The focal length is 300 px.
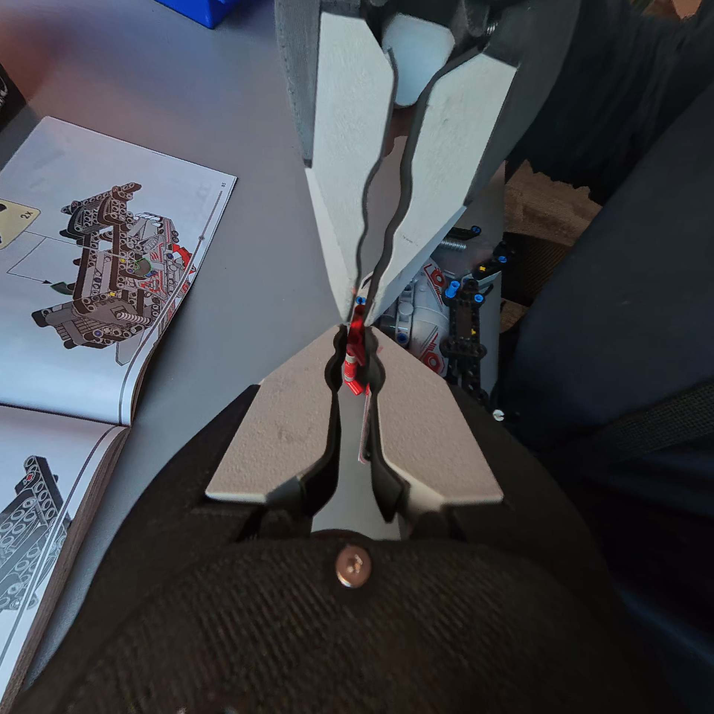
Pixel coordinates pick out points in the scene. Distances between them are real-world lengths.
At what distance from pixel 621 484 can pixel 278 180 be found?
0.291 metres

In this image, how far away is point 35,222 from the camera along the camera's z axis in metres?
0.181

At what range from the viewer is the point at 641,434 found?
5.16 inches

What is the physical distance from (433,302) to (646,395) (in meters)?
0.103

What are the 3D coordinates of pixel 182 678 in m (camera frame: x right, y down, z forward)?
(-0.023, 0.042, 0.039)

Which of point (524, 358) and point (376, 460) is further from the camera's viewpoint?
point (524, 358)

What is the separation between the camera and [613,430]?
0.141 m

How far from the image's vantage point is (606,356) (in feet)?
0.498

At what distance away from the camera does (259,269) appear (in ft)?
0.692

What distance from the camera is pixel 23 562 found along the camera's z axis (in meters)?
0.123

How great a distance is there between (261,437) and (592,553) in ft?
0.239

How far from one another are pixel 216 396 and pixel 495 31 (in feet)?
0.641

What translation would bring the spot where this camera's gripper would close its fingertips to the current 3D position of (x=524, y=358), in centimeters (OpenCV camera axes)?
(11.5, 1.6, 5.2)

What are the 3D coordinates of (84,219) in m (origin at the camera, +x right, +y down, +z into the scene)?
(-0.173, -0.087, 0.190)

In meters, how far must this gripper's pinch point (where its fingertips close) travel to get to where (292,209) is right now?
0.140

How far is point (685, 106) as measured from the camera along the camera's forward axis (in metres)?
0.192

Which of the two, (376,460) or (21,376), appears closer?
(376,460)

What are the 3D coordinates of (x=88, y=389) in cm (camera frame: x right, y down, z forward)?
(-13.6, 1.6, 15.2)

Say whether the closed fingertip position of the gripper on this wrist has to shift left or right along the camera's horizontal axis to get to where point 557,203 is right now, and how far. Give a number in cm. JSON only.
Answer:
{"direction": "right", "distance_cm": 99.7}

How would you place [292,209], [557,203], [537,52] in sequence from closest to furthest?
[537,52], [292,209], [557,203]

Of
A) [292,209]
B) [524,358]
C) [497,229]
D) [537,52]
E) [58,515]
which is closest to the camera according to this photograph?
[537,52]

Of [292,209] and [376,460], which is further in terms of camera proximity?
[292,209]

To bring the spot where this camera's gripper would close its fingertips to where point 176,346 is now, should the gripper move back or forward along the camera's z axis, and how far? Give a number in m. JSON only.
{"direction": "forward", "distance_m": 0.028}

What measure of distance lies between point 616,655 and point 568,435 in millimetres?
146

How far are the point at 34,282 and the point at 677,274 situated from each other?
0.319 m

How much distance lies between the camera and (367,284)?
0.165 metres

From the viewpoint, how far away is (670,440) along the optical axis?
122 millimetres
